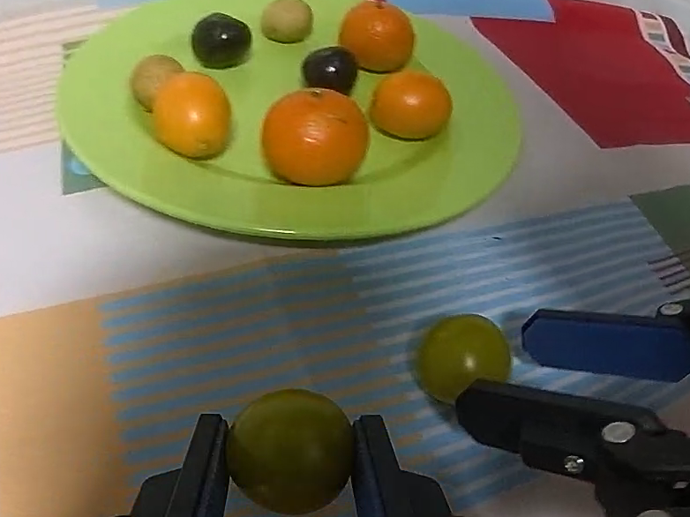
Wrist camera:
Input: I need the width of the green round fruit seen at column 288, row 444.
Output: About 27 mm.
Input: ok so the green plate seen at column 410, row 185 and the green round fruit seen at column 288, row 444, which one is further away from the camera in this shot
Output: The green plate.
